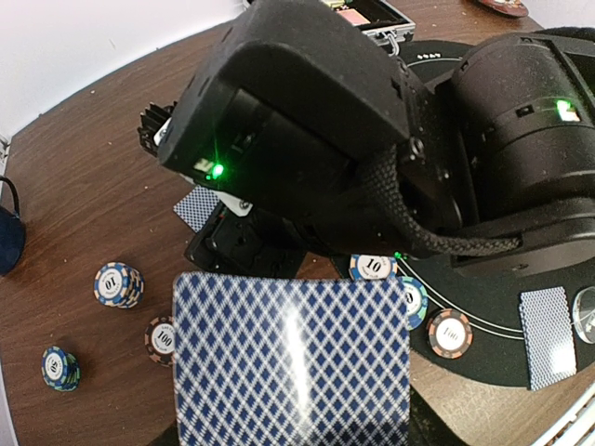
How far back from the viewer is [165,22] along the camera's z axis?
417 millimetres

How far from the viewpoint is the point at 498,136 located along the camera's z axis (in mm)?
83

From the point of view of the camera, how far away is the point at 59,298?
0.27 m

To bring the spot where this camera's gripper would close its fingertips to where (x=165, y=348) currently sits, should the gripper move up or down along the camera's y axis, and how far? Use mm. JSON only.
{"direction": "down", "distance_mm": 45}

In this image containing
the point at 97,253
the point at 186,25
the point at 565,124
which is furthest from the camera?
the point at 186,25

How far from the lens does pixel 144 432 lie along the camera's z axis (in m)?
0.21

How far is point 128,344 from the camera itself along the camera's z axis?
0.814 ft

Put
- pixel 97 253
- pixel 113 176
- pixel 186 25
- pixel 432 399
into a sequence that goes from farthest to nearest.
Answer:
pixel 186 25
pixel 113 176
pixel 97 253
pixel 432 399

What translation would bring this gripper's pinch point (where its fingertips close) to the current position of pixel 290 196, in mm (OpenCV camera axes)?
(-6, -65, 8)

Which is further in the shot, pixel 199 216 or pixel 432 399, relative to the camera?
pixel 199 216

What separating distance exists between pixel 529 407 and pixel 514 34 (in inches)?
11.52

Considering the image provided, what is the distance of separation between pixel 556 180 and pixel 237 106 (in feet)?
0.29

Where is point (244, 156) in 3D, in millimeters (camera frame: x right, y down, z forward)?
(-17, -21, 85)

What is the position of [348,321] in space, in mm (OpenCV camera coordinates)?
(11, 22, 75)

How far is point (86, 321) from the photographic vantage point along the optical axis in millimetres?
256

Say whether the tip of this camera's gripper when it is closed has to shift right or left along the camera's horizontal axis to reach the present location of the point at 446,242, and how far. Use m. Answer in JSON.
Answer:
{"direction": "right", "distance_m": 0.042}

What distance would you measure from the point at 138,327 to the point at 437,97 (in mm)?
292

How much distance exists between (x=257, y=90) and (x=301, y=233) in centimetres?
9.6

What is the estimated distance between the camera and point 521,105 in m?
0.08

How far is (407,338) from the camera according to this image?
0.247ft

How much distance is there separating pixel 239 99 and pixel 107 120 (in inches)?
16.43

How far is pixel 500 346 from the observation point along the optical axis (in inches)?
9.03

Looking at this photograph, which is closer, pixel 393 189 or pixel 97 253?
pixel 393 189

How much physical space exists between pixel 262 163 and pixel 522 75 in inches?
3.62

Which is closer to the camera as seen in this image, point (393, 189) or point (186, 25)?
point (393, 189)

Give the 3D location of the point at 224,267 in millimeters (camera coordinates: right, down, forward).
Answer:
(-53, 23, 200)

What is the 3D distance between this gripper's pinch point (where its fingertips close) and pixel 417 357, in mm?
176
